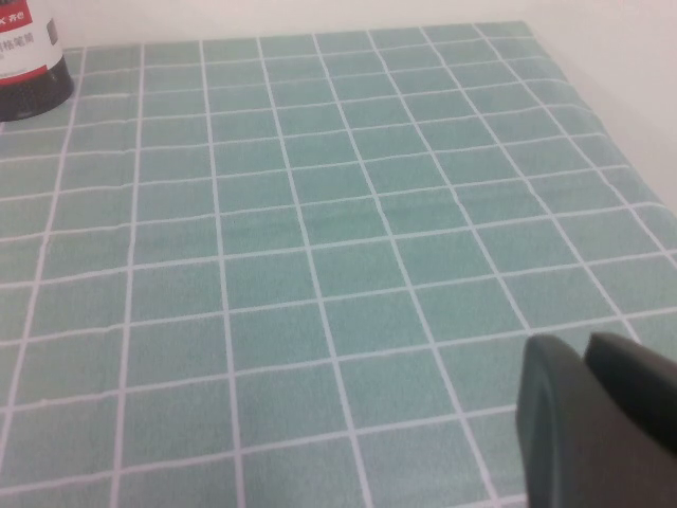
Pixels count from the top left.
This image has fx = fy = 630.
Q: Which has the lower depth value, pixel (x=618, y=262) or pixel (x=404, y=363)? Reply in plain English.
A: Of pixel (x=618, y=262) and pixel (x=404, y=363), the shallower in depth is pixel (x=404, y=363).
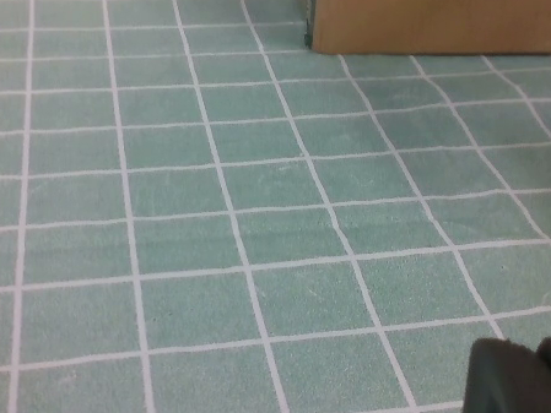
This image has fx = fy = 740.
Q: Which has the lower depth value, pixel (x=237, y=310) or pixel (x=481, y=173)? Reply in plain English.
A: Of pixel (x=237, y=310) and pixel (x=481, y=173), the shallower in depth is pixel (x=237, y=310).
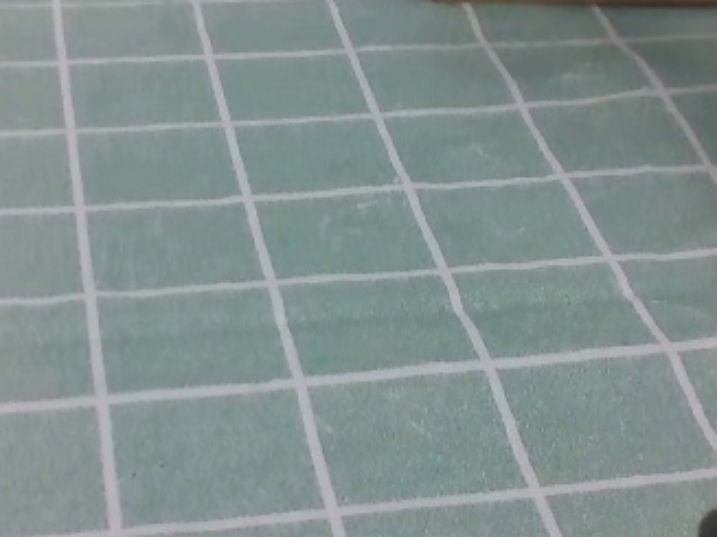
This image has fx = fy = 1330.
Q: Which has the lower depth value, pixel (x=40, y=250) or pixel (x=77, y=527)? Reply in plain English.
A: Of pixel (x=40, y=250) and pixel (x=77, y=527), the shallower in depth is pixel (x=77, y=527).
